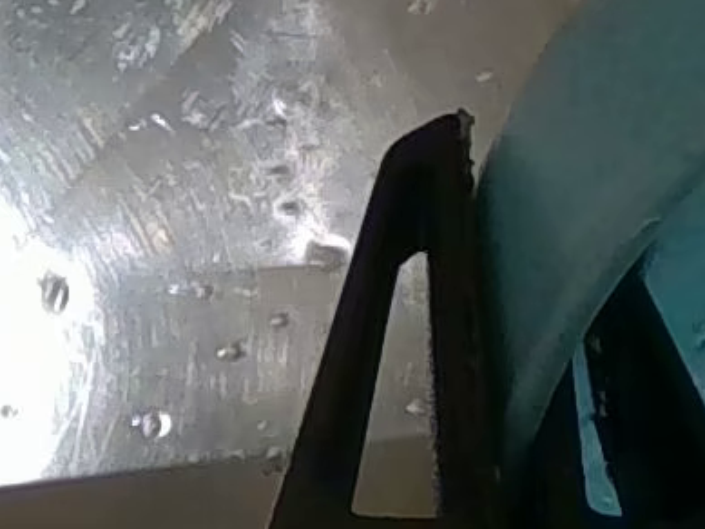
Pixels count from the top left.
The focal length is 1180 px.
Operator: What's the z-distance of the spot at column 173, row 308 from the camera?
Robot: Maybe 38.4 centimeters.
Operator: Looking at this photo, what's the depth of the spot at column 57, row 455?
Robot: Roughly 38.8 centimeters.
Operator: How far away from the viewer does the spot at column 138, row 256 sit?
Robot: It's 37.7 centimeters away.
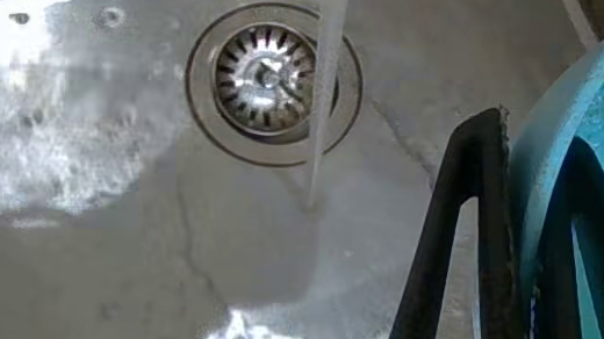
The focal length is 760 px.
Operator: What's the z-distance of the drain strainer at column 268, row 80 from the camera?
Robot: Maybe 52.8 centimeters.
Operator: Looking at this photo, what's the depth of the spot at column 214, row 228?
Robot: Roughly 50.3 centimeters.
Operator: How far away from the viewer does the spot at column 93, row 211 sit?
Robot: It's 50.4 centimeters away.
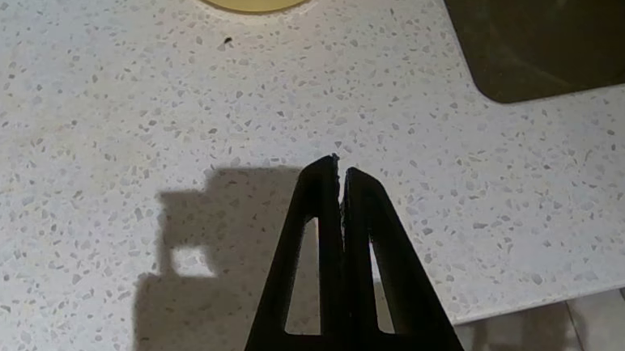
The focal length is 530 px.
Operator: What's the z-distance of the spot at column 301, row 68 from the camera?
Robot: Maybe 26.7 centimeters.
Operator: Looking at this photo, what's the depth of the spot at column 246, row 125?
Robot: Roughly 25.2 centimeters.
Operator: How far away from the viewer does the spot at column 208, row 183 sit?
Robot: It's 24.0 centimeters away.
